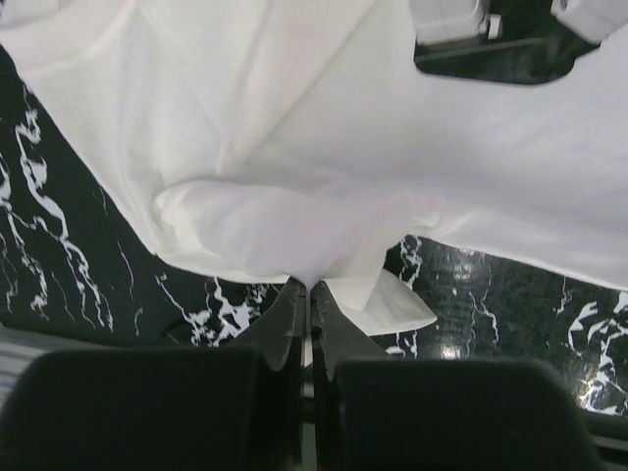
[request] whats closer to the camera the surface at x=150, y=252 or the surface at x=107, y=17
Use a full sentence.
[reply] Out of the surface at x=150, y=252 and the surface at x=107, y=17, closest to the camera is the surface at x=107, y=17.
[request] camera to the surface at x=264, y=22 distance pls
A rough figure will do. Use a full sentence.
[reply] The photo places the surface at x=264, y=22 at a depth of 0.20 metres.
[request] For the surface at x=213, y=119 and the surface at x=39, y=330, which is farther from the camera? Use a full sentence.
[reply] Of the two, the surface at x=213, y=119 and the surface at x=39, y=330, the farther is the surface at x=39, y=330.
